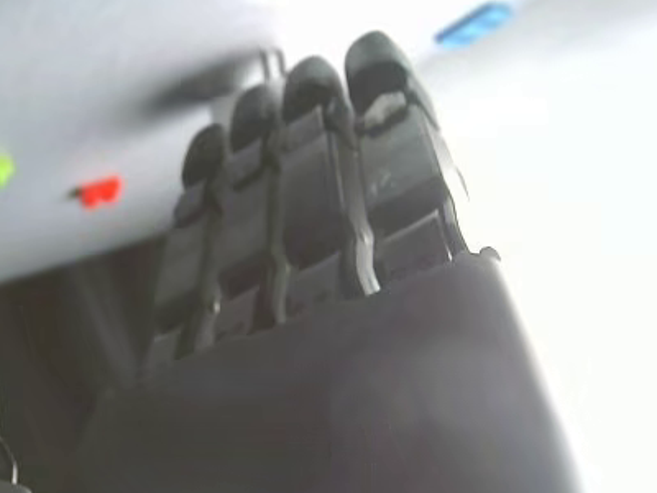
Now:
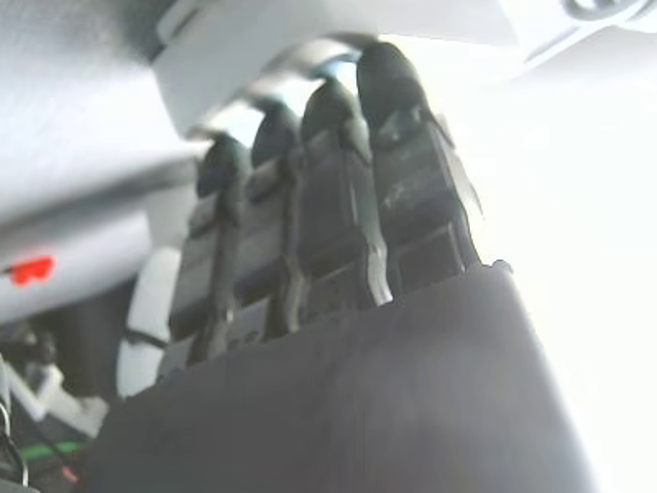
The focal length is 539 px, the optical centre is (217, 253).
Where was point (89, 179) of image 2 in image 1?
[153, 74]
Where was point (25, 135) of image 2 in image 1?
[88, 5]
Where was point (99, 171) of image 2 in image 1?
[163, 63]
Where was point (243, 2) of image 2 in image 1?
out of view
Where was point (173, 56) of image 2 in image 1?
out of view
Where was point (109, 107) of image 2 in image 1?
out of view
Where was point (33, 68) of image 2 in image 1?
out of view
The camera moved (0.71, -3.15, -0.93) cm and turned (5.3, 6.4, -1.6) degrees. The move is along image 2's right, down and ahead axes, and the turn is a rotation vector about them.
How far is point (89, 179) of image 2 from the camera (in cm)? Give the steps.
Same point in image 1: (153, 74)
Lens distortion: small
With the camera's turn undone = (153, 74) rotated by (-5.3, -6.4, 1.6) degrees = (98, 123)
Parallax in y = 123 - 179 = -56 px
Pixels from centre = 123 - 253 = -130 px
Depth = (focal length × move down - pixels from centre × move ahead) / parallax = (539 × (-3.15) - (-130) × (-0.93)) / (-56) = (-1697.85 - 120.9) / (-56) = -1818.75 / (-56) = 32.5 cm
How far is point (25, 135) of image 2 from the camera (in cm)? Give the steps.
Same point in image 1: (88, 5)
Lens distortion: small
With the camera's turn undone = (88, 5) rotated by (-5.3, -6.4, 1.6) degrees = (35, 52)
Parallax in y = 52 - 135 = -83 px
Pixels from centre = 52 - 253 = -201 px
Depth = (focal length × move down - pixels from centre × move ahead) / parallax = (539 × (-3.15) - (-201) × (-0.93)) / (-83) = (-1697.85 - 186.93) / (-83) = -1884.78 / (-83) = 22.7 cm
